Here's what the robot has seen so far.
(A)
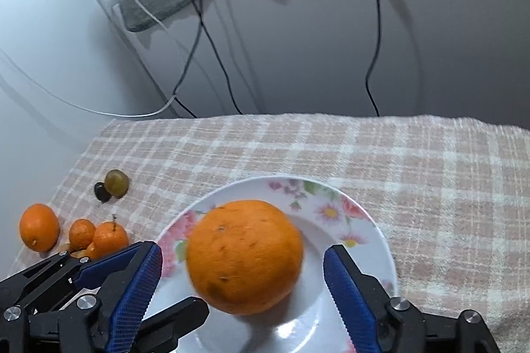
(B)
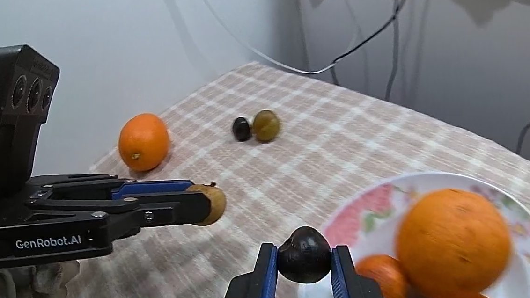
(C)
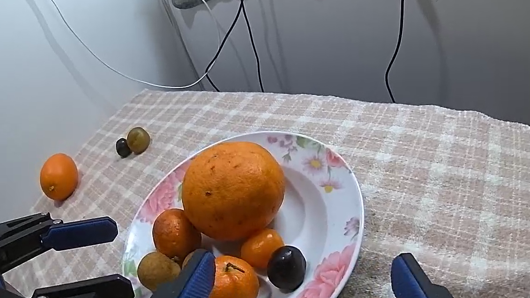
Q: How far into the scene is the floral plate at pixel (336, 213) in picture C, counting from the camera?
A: Estimated at 7.2 inches.
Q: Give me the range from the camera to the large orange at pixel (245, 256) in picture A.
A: Roughly 5.5 inches from the viewpoint.
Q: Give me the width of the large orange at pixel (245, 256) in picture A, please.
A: I'd estimate 2.7 inches.
